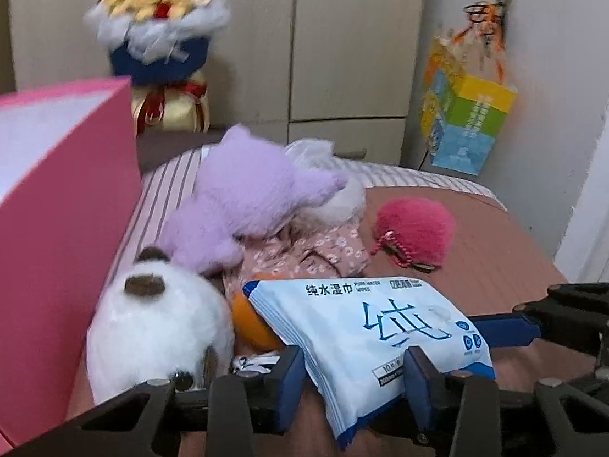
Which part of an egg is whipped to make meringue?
The egg white

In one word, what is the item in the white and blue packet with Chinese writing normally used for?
Cleaning

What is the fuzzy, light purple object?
It is a plush toy.

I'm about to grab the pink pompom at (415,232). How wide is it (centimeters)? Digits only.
5.9

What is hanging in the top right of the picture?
A colourful gift bag

